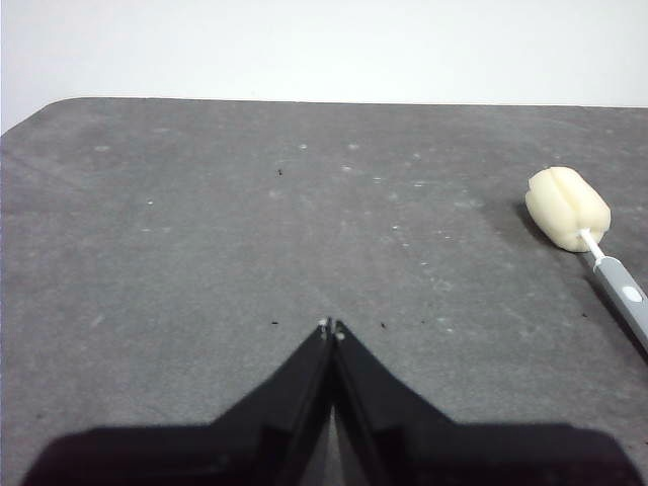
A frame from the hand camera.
How far into the scene is point (54, 291), counting from the camera (millimetres)? Format: JSON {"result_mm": 318}
Measure how much further back point (606, 241) is relative to point (207, 366). (Unit: millimetres) Format: JSON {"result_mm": 140}
Tell me if point (255, 49) is beyond 1600 mm from the camera. Format: JSON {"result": false}
Compute the depth of point (559, 114) in camera coordinates. (Unit: millimetres) Format: JSON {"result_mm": 713}
Tell me which of point (593, 78) and point (230, 311) is more distant from the lens. Format: JSON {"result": "point (593, 78)"}
What's the length of the vector from point (207, 366) to point (54, 291) (millimetres)? Format: JSON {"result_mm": 133}
